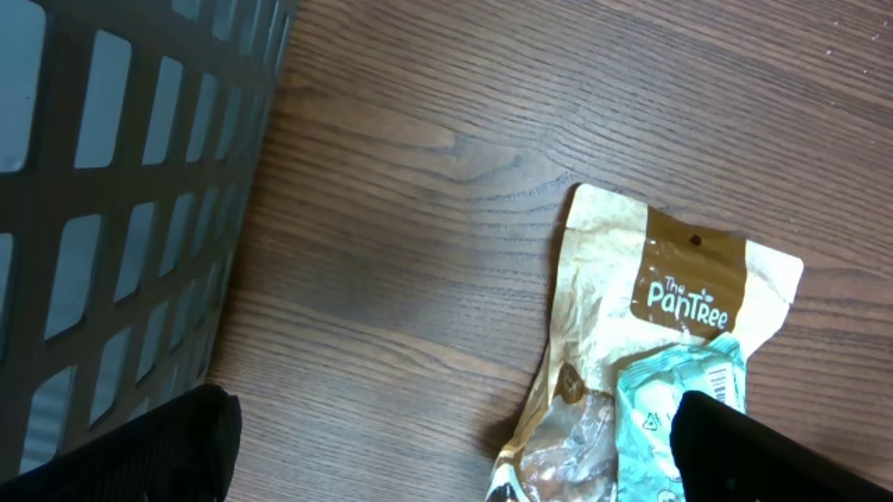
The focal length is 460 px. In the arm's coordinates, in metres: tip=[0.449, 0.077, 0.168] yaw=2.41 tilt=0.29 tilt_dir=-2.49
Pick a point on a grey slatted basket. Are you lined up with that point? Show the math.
Grey slatted basket: pixel (137, 77)
Going straight down, the gripper lands at: (430, 258)
Offset right in the image ≈ -0.074 m
Offset up in the image ≈ 0.072 m
Image right, in the arm's axes = (cos(yaw), sin(yaw)) = (cos(2.41), sin(2.41)) = (-0.744, 0.668)
Image up, in the arm's axes = (-sin(yaw), cos(yaw)) = (-0.668, -0.744)
Move = offset right × image right + offset up × image up = -0.074 × (-0.744, 0.668) + 0.072 × (-0.668, -0.744) = (0.007, -0.103) m
Target = tip + move = (0.449, 0.077) + (0.007, -0.103) = (0.456, -0.026) m
Length of the move = √(0.007² + (-0.103)²) = 0.103 m
Lined up (within 0.02 m)? 0.103 ≥ 0.02, so no
